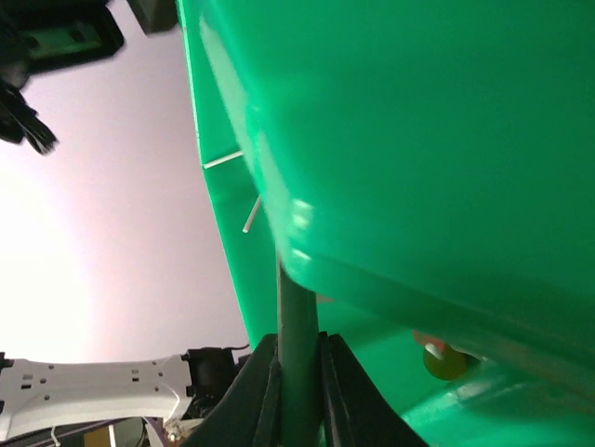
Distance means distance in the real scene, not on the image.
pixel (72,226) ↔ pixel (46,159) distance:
12.5 centimetres
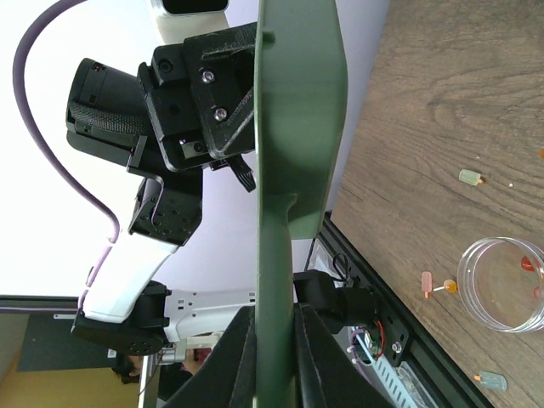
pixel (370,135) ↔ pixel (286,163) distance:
58.0 centimetres
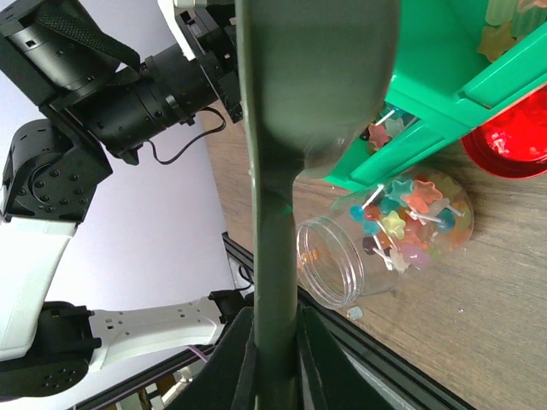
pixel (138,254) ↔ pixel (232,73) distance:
65.1 centimetres
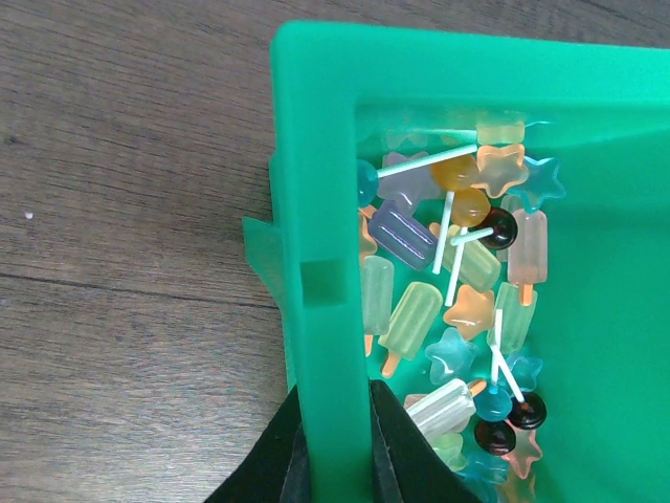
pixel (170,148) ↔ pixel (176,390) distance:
7.6 centimetres
